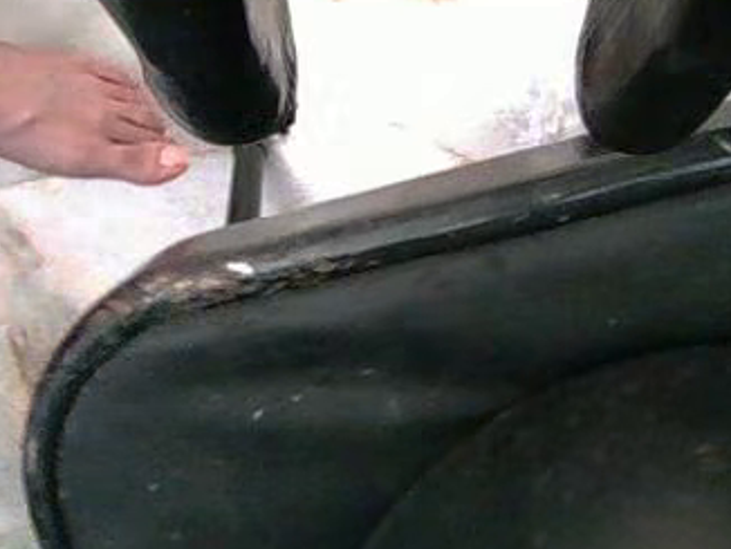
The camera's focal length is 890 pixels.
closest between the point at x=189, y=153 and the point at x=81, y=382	The point at x=81, y=382
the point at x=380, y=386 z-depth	186 millimeters
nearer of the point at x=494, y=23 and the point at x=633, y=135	The point at x=633, y=135
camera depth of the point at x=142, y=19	70 millimeters
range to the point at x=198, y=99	85 millimeters
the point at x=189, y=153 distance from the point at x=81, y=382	472 millimeters
